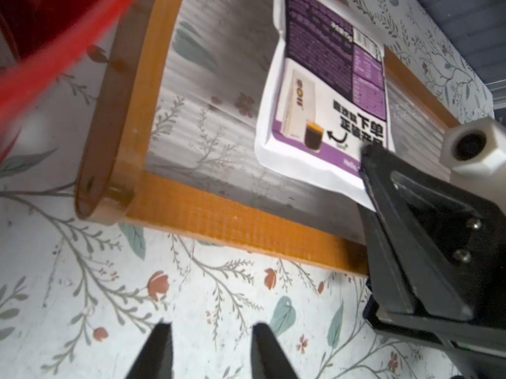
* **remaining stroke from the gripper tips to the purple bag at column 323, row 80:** 4 in
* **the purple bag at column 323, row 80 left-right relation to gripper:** right
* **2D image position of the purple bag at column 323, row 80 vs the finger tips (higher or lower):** higher
